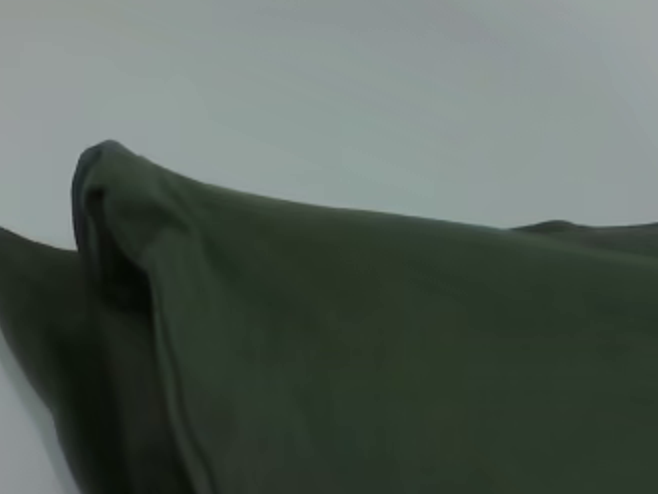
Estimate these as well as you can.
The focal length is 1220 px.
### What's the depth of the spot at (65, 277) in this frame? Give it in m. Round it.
0.33 metres.

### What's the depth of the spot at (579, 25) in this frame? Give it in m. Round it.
0.66 metres.

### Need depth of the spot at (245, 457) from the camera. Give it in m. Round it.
0.29 metres.

